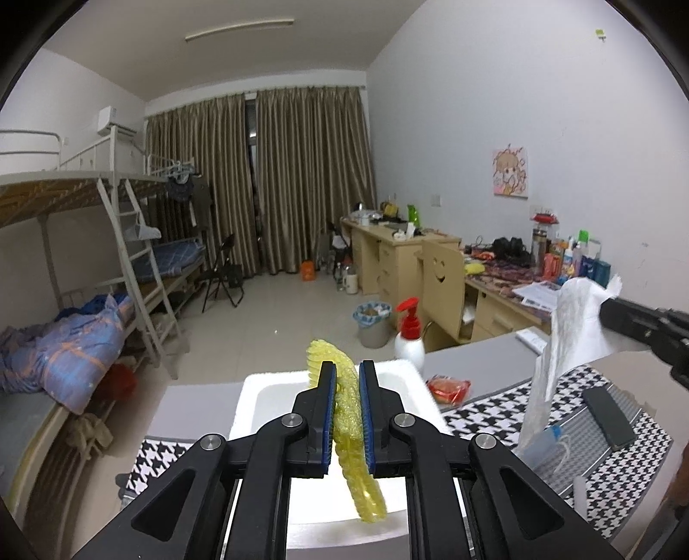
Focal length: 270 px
> Locate the red packet with one point.
[448, 386]
> What's the depth to pixel [125, 233], in centimetres?
139.2
> What's the range from the camera to the white foam box at [267, 388], in centimetres?
24.3
> I'd like the distance from the camera to pixel [185, 232]. Measure in centimetres.
321.9
